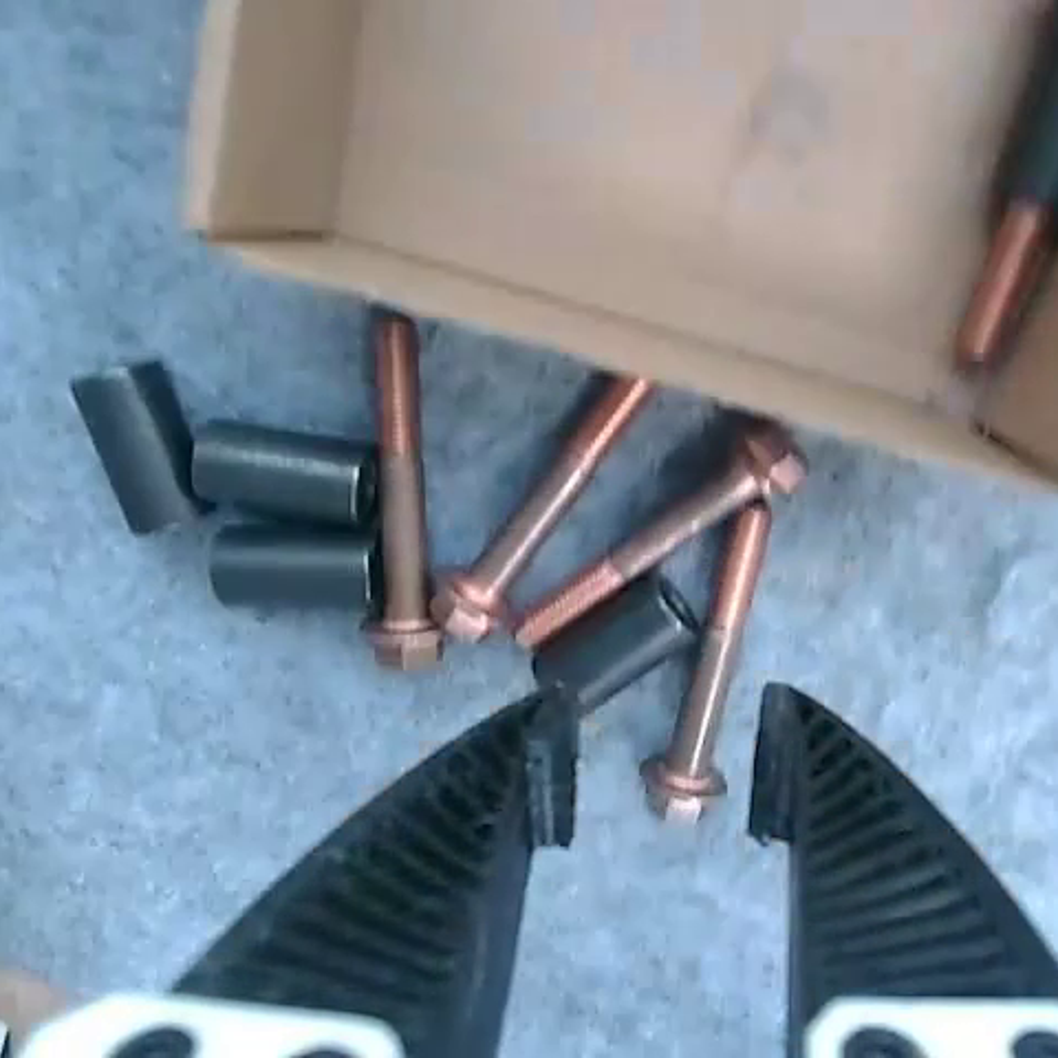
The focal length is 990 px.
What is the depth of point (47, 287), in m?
0.208
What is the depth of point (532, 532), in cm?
21.1
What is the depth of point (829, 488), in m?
0.215
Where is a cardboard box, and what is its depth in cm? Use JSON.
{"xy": [721, 199], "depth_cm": 19.6}
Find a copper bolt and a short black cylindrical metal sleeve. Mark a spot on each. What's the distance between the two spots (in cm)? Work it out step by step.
Copper bolt: pixel (470, 607), depth ≈ 21.3 cm
Short black cylindrical metal sleeve: pixel (270, 472), depth ≈ 20.4 cm
Offset in the image plane ≈ 4.8 cm
Depth offset = 21.3 − 20.4 = 0.9 cm
Distance = √(offset in the image plane² + depth offset²) = √(4.8² + 0.9²) = 4.9 cm
